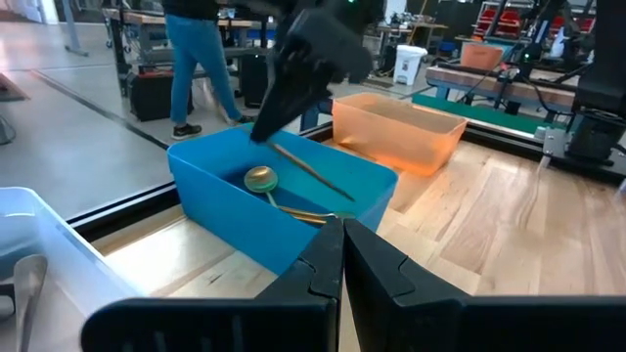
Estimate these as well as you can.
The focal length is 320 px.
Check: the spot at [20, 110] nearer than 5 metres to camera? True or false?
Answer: true
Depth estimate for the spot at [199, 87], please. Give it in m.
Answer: That's 3.95 metres.
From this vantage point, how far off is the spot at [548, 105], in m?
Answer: I'd estimate 1.31 metres.
